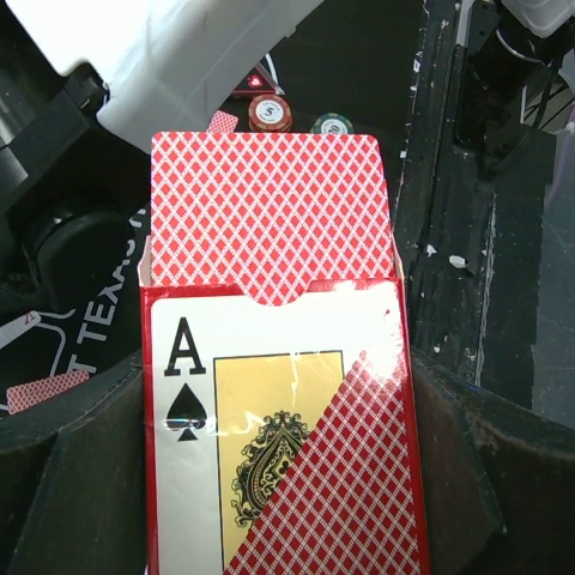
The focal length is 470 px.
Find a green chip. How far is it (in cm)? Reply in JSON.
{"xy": [338, 125], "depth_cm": 46.2}
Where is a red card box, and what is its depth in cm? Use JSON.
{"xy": [271, 218], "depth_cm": 12.0}
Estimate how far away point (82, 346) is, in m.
0.39
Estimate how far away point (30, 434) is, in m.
0.07
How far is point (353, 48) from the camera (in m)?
0.51
